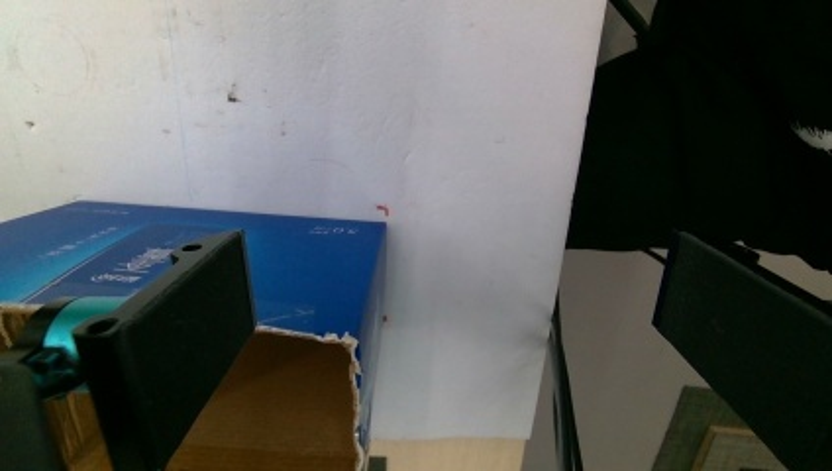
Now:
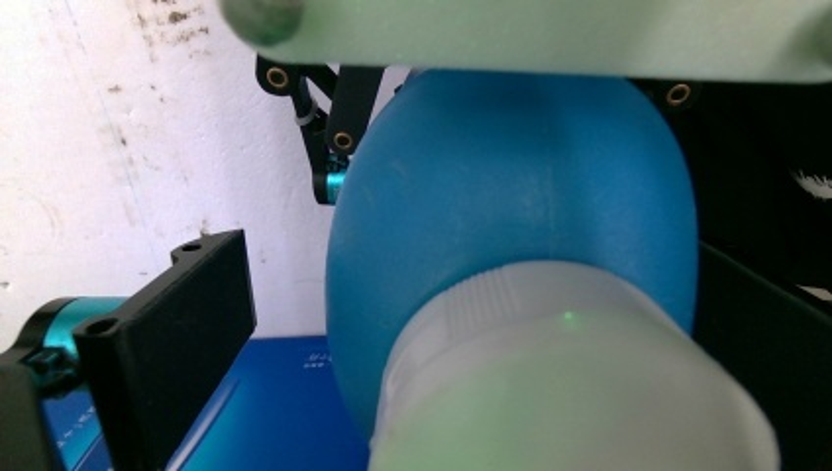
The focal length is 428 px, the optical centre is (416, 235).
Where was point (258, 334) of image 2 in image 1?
[265, 211]
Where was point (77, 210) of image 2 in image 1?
[114, 56]
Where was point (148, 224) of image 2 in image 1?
[179, 80]
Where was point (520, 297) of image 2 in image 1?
moved
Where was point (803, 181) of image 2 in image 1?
[799, 132]
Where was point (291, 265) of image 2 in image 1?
[309, 142]
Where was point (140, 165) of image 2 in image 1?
[182, 19]
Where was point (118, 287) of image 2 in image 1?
[139, 143]
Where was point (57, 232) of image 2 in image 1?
[91, 76]
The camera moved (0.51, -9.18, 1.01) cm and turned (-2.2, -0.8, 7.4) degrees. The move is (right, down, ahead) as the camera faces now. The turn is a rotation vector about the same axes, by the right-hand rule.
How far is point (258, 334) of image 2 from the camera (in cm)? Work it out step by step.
Same point in image 1: (265, 211)
Lens distortion: small
Corrected for the turn = (265, 211) rotated by (2.2, 0.8, -7.4) degrees = (268, 214)
Shift in y = 214 − 334 = -120 px
Pixels from centre = 214 − 235 = -21 px
Depth = (focal length × move down − pixels from centre × move ahead) ÷ shift = (428 × (-9.18) − (-21) × 1.01) ÷ (-120) = (-3929.04 − (-21.21)) ÷ (-120) = -3907.83 ÷ (-120) = 32.6 cm
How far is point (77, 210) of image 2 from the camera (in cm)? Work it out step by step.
Same point in image 1: (114, 56)
Lens distortion: small
Corrected for the turn = (114, 56) rotated by (2.2, 0.8, -7.4) degrees = (97, 79)
Shift in y = 79 − 210 = -131 px
Pixels from centre = 79 − 235 = -156 px
Depth = (focal length × move down − pixels from centre × move ahead) ÷ shift = (428 × (-9.18) − (-156) × 1.01) ÷ (-131) = (-3929.04 − (-157.56)) ÷ (-131) = -3771.48 ÷ (-131) = 28.8 cm
